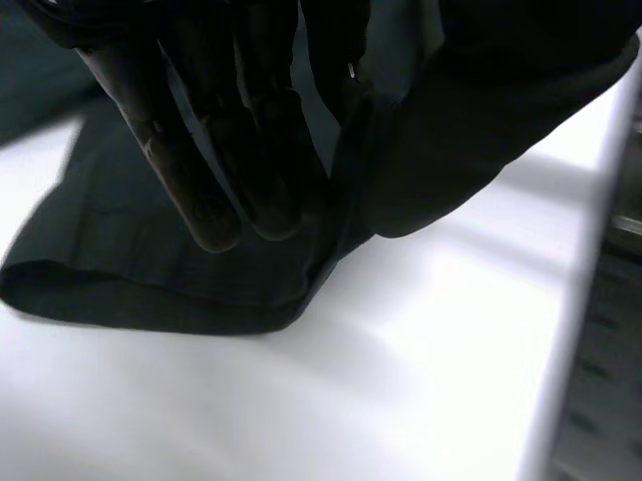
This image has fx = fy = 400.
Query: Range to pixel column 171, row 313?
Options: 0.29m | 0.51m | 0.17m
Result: 0.29m
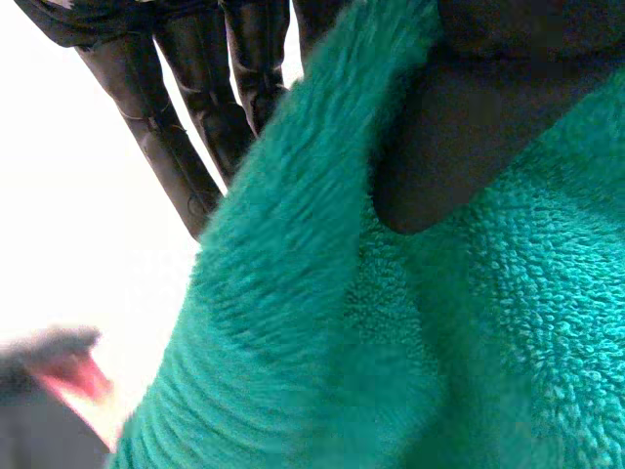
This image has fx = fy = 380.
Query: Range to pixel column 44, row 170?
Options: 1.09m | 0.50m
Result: 0.50m
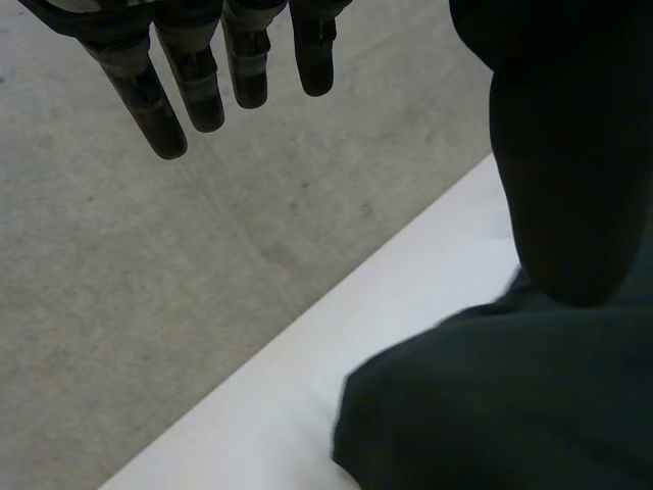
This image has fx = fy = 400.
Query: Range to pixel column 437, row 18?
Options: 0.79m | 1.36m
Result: 0.79m
